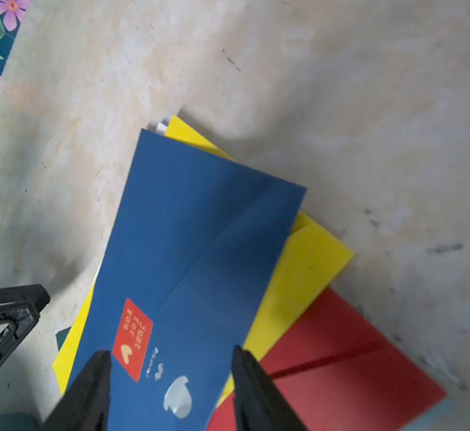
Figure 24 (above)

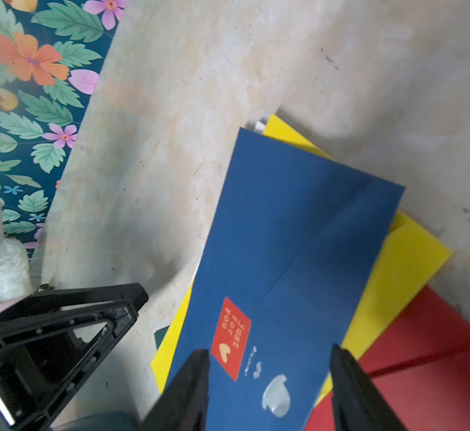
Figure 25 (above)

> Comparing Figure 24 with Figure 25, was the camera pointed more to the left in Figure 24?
no
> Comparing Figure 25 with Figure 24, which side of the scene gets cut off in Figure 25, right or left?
right
